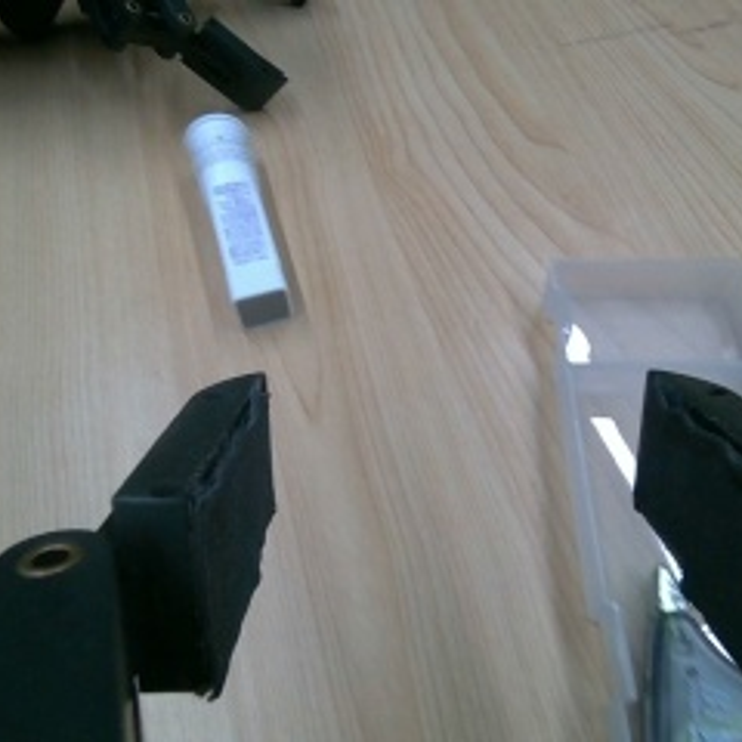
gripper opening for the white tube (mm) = 20
